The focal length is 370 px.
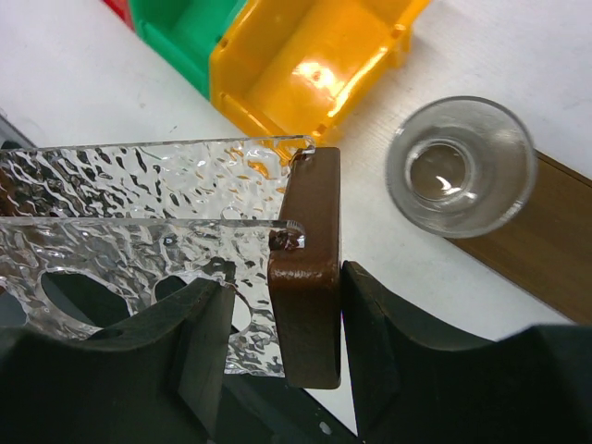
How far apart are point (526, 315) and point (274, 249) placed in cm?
32.6

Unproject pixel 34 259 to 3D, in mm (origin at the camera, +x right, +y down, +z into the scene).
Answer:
(-82, 12, 114)

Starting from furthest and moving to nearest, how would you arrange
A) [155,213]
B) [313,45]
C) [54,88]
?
[54,88]
[313,45]
[155,213]

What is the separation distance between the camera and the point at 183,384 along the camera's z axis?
0.075 m

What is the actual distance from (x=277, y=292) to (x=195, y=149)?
81 millimetres

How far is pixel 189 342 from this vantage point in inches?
3.12

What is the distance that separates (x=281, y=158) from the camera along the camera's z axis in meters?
0.149

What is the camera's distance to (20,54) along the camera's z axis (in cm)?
48.5

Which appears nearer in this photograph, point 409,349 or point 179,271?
point 409,349

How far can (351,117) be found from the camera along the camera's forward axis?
360 mm

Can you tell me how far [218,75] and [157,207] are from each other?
7.71 inches

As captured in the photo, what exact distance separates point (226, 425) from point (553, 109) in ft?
1.550

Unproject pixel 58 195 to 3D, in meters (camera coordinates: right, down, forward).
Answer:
(-0.114, -0.012, 0.174)

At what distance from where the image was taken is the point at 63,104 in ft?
1.544

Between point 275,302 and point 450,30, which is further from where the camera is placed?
point 450,30

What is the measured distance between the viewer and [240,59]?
0.329 metres

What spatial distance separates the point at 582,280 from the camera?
0.951 ft

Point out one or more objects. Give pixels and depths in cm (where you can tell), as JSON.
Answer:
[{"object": "yellow-orange bin", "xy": [325, 55], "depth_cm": 35.7}, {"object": "clear glass cup", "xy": [459, 166]}, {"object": "tray", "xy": [546, 250], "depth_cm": 29.6}]
